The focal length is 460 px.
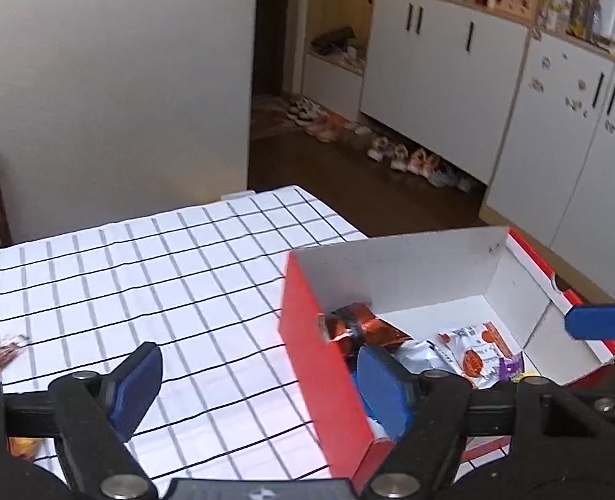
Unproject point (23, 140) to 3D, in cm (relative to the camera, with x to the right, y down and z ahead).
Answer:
(-72.3, -28.2, 99.7)

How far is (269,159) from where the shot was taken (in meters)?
2.42

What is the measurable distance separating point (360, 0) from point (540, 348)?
2.84 metres

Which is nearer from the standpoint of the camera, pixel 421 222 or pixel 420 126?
pixel 421 222

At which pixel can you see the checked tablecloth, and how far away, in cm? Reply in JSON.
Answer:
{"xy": [82, 286], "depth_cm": 48.8}

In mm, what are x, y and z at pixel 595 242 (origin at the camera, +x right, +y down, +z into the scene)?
(1193, -26, 1629)

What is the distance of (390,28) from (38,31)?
1869 mm

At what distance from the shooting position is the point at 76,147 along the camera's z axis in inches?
43.35

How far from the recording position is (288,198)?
68.7 cm

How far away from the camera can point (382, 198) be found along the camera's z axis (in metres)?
2.21

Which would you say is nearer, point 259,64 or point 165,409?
point 165,409

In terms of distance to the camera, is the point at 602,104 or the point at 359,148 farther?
the point at 359,148

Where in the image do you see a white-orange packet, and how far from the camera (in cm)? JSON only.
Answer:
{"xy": [475, 348], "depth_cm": 44.3}

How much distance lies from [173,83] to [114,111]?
180mm

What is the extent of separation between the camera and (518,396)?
8.9 centimetres

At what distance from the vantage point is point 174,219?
24.20 inches

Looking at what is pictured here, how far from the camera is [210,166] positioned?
1394mm

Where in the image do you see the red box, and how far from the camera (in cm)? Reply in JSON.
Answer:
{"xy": [315, 360], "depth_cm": 37.0}

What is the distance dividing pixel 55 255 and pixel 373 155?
216.1 centimetres

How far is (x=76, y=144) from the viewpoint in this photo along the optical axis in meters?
1.10
